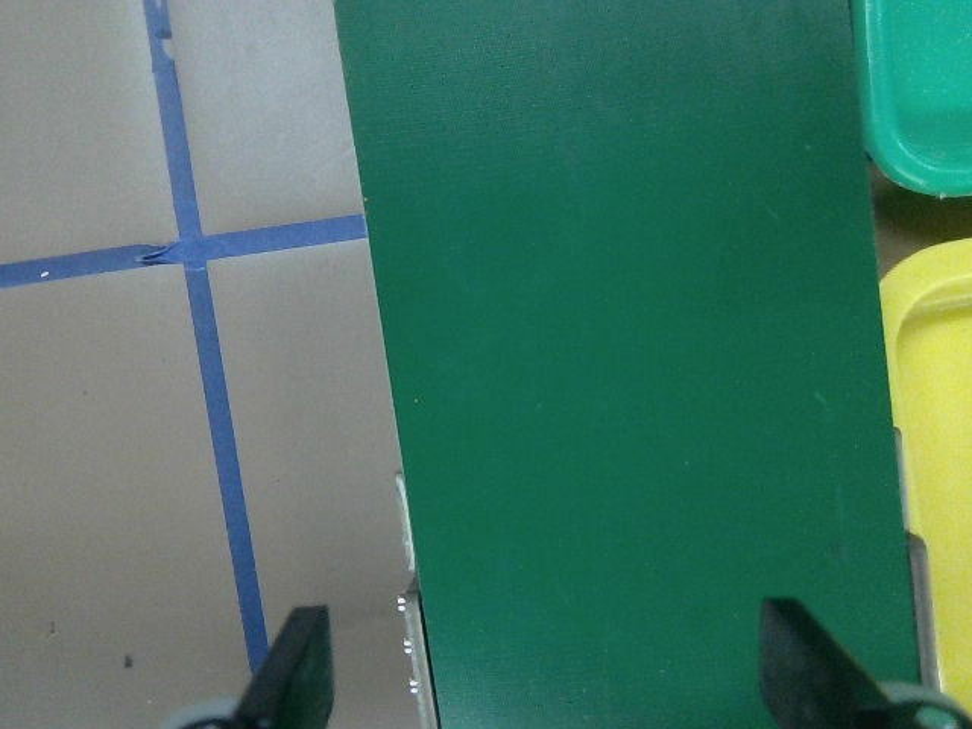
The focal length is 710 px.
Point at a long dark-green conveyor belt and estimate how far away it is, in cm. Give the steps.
Position in the image: (615, 190)
Opposite edges: (392, 381), (880, 328)
Size in pixels = sqrt((880 - 392)^2 + (381 - 328)^2) = 491 px
Actual size ≈ 14.6 cm
Distance = focal length * actual size / size in pixels = 710 * 14.6 / 491 = 21.1 cm
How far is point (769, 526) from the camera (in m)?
0.21
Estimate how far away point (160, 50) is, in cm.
29.3
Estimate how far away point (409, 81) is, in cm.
21.4
